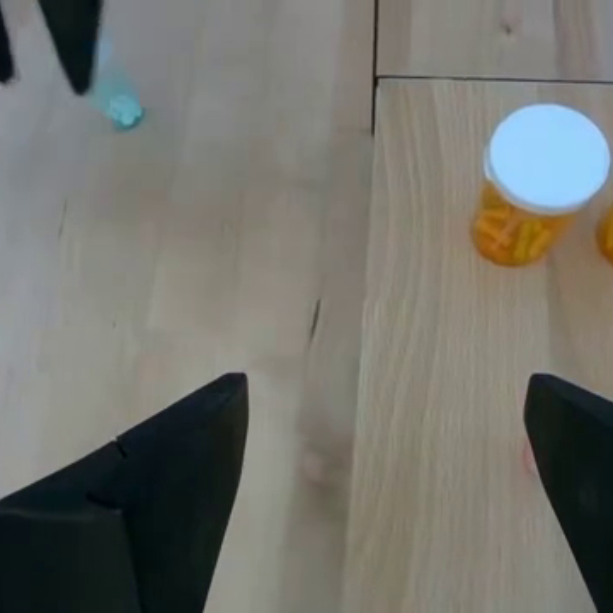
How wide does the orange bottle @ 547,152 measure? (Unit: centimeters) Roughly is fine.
4

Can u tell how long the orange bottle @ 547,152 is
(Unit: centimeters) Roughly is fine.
7

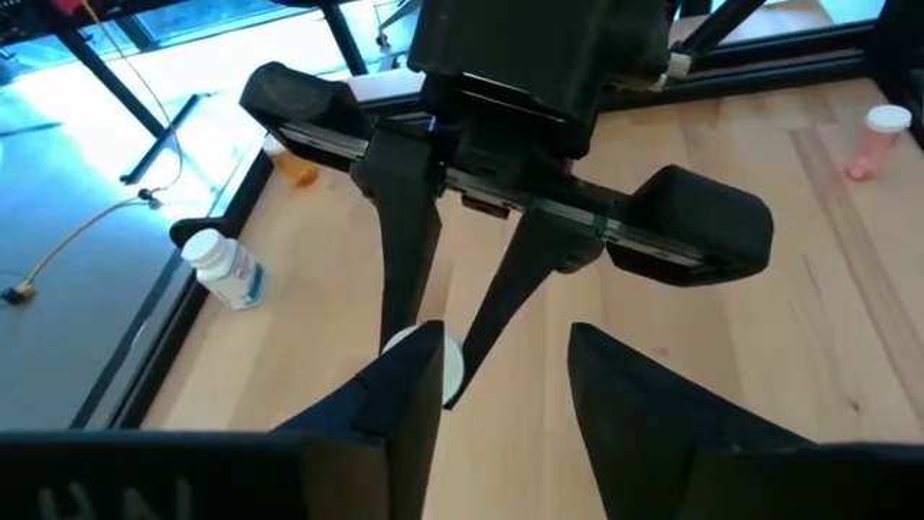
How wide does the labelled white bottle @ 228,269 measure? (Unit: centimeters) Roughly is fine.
5

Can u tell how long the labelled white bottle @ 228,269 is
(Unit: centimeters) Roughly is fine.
9

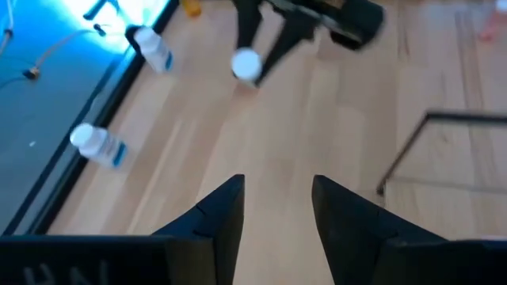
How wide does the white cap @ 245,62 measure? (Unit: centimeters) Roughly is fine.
3

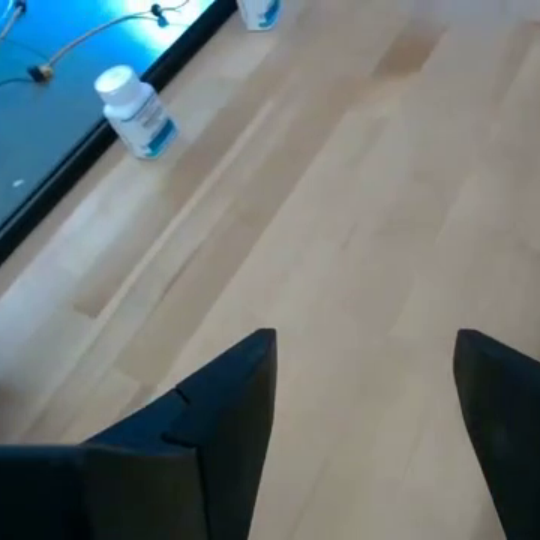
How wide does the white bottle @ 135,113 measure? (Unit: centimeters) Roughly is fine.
5

